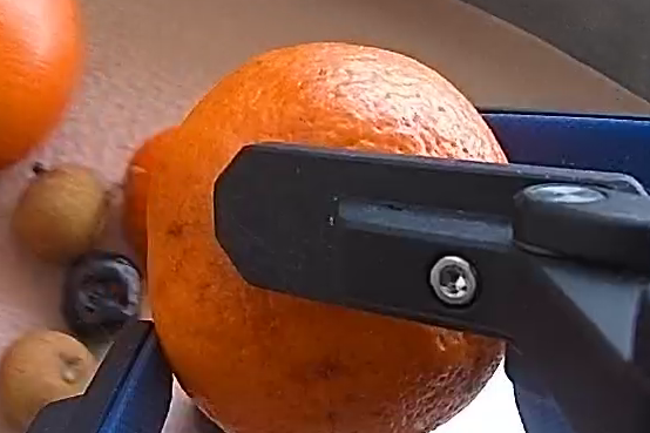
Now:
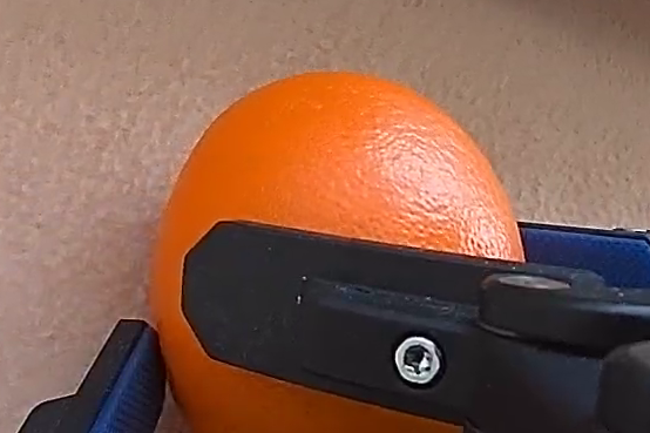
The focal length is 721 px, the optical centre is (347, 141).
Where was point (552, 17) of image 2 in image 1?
out of view
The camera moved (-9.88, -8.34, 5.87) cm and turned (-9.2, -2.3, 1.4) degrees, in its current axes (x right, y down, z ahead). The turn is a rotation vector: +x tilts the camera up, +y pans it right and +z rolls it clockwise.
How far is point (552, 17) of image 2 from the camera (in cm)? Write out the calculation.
Same point in image 1: out of view, so can't triangulate
Estimated depth ~ 24.7 cm
